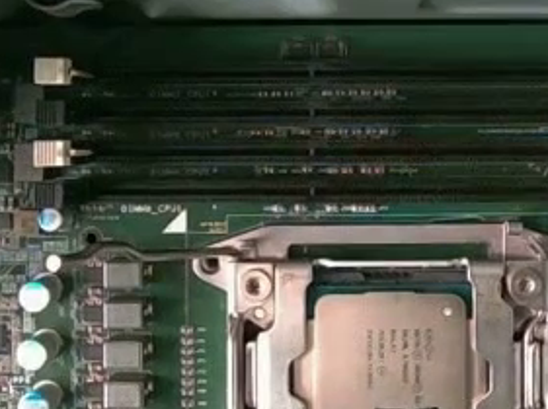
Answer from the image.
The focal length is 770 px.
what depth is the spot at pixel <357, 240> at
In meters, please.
Depth: 0.204m.
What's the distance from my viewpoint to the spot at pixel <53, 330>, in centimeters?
Maybe 21.7cm.
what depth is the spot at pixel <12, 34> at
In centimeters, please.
Approximately 21.1cm.
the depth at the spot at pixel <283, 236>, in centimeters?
20.6cm or so.
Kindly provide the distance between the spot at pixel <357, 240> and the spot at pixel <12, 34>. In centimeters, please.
About 10.8cm.
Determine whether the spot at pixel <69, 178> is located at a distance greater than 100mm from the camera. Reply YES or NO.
YES
